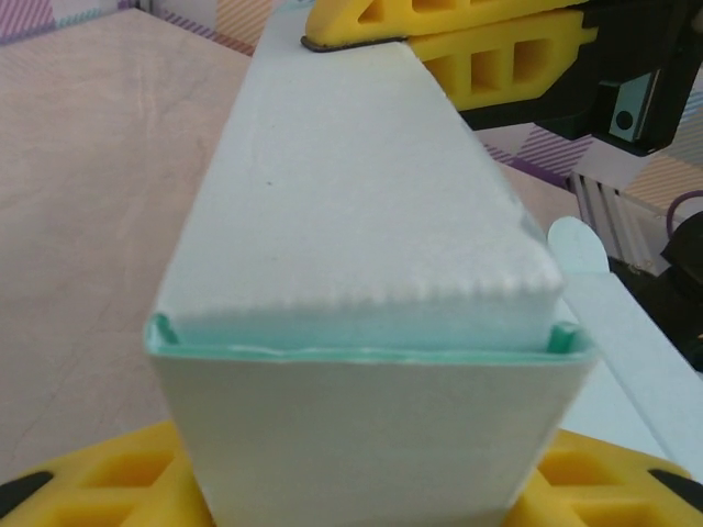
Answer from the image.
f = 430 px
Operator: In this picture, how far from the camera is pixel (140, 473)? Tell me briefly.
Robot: The distance from the camera to pixel (140, 473) is 7.1 cm.
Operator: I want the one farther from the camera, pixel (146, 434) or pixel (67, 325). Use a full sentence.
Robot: Ranking pixel (146, 434) and pixel (67, 325) by depth, the farther comes out as pixel (67, 325).
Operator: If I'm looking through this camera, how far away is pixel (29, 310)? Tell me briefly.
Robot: The scene depth at pixel (29, 310) is 27.5 cm.
